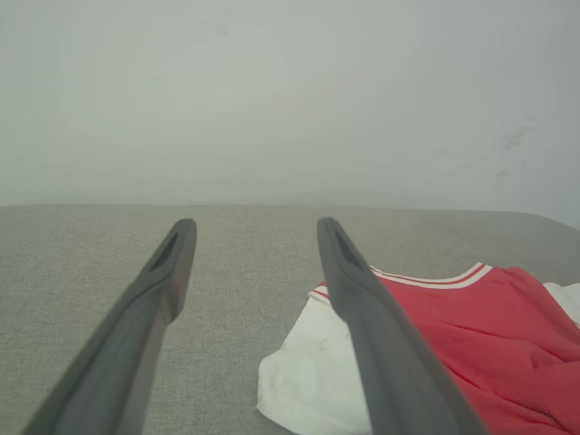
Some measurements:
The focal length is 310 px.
[request] Out of the spot at (397, 94) and the spot at (3, 319), which is closer in? Answer in a sentence.
[reply] That would be the spot at (3, 319).
[request] Looking at this photo, what's the depth of the spot at (71, 284)? Answer in a sentence.
[reply] The spot at (71, 284) sits about 27.4 cm away.
[request] Can you tell me whether the spot at (453, 335) or the spot at (479, 395) is closer to the camera? Answer in a sentence.
[reply] Pretty sure it's the spot at (479, 395).
